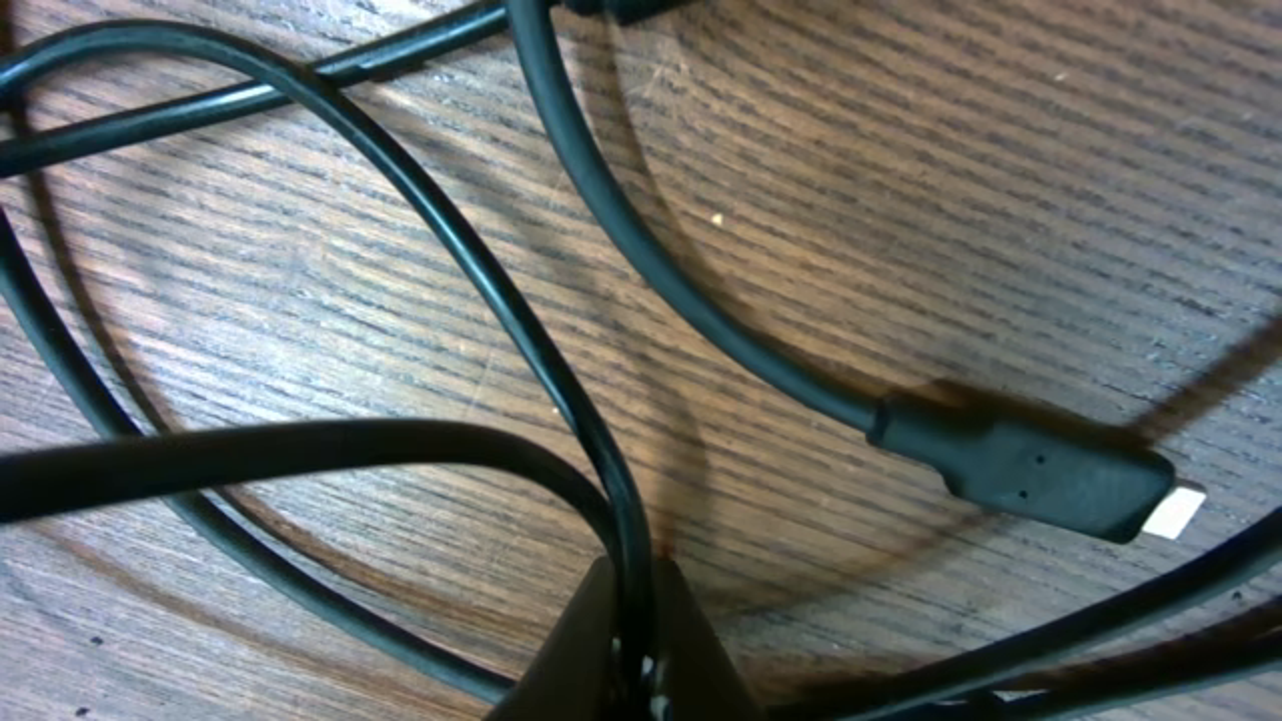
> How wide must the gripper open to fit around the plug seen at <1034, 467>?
In reality, the plug seen at <1034, 467> is 0.5 inches wide.
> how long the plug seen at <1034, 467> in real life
The object referred to as the plug seen at <1034, 467> is roughly 1.7 inches long.
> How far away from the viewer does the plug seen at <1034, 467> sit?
Looking through the camera, the plug seen at <1034, 467> is about 3.2 inches away.
